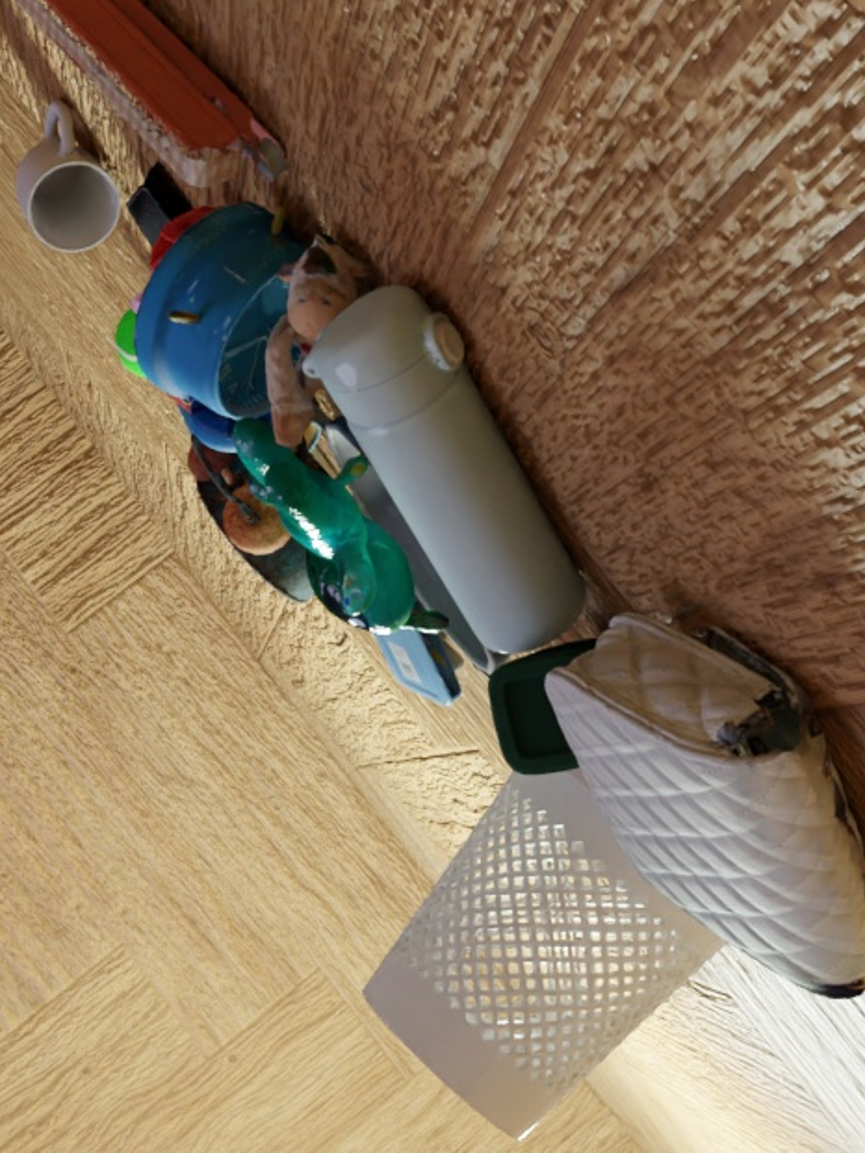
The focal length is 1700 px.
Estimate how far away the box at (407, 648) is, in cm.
126.2
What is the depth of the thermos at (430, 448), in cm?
86.8
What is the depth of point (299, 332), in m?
0.857
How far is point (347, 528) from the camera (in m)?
0.931
